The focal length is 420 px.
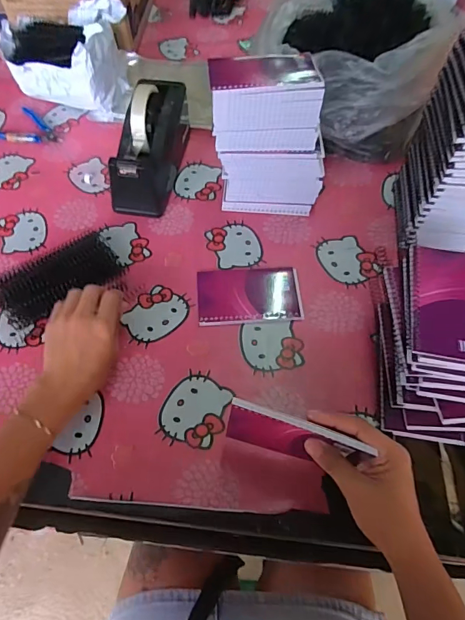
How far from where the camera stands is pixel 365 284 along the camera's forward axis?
22.11 inches

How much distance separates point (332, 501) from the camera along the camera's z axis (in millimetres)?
425

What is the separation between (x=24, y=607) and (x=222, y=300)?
1.14 meters

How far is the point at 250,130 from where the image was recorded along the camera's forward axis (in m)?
0.55

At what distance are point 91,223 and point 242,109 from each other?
0.898 ft

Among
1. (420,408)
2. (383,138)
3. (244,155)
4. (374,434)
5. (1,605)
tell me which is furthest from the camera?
(1,605)

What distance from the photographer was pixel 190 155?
2.306 feet

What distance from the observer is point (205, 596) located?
0.51m

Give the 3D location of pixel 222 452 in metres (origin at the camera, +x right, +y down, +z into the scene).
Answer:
(-0.012, 0.156, 0.448)

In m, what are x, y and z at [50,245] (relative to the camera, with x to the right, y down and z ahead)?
(-0.267, -0.095, 0.598)

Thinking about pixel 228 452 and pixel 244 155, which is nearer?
pixel 228 452

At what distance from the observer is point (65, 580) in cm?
112.8

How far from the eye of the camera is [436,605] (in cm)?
34.0

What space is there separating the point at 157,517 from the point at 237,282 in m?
0.30

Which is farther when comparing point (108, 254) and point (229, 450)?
point (108, 254)

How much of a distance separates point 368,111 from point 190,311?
0.40 meters

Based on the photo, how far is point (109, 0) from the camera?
2.404 ft

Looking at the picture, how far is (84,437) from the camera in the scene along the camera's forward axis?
45.2cm

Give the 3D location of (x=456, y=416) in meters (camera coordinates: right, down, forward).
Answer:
(0.224, 0.108, 0.429)

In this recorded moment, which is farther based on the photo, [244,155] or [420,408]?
[244,155]

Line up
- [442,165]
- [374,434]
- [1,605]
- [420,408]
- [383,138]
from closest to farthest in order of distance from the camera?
[374,434] → [420,408] → [442,165] → [383,138] → [1,605]

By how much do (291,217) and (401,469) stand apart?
15.28 inches

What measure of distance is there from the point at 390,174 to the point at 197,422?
1.604 ft
